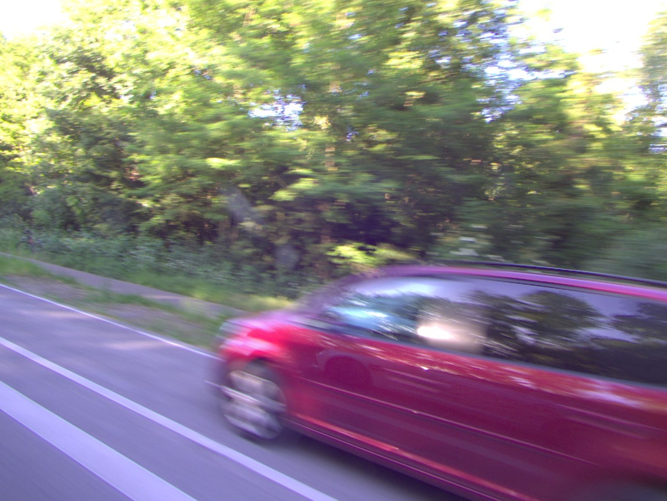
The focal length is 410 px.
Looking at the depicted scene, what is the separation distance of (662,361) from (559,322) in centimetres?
56

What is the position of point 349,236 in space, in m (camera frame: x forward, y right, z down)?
(15.25, 0.61, -0.50)

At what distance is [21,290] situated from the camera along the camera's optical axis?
9.20 meters

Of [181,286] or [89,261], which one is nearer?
[181,286]

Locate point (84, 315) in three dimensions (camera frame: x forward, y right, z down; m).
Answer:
(7.43, -4.51, 1.13)

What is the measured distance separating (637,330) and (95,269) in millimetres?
16134

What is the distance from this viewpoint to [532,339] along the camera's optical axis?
2.52m

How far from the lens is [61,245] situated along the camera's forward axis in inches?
653

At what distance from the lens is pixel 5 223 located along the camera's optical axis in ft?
73.5

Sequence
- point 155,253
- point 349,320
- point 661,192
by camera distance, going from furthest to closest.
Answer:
1. point 155,253
2. point 661,192
3. point 349,320

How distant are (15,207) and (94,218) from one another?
10.8 metres

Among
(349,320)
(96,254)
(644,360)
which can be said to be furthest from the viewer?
(96,254)

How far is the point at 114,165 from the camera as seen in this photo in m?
18.5

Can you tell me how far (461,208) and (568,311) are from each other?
10793 millimetres

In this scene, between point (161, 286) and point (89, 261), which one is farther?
point (89, 261)

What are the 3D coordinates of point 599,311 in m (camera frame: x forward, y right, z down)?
(2.37, 1.54, 0.34)

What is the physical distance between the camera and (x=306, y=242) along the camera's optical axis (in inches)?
517

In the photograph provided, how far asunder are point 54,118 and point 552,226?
829 inches

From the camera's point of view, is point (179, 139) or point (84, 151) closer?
point (179, 139)

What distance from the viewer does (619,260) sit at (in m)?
8.56

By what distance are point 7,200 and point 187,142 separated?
17.5 metres

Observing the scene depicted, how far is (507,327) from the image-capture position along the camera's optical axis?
2.55m

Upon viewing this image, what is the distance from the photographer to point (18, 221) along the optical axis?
23.6 meters
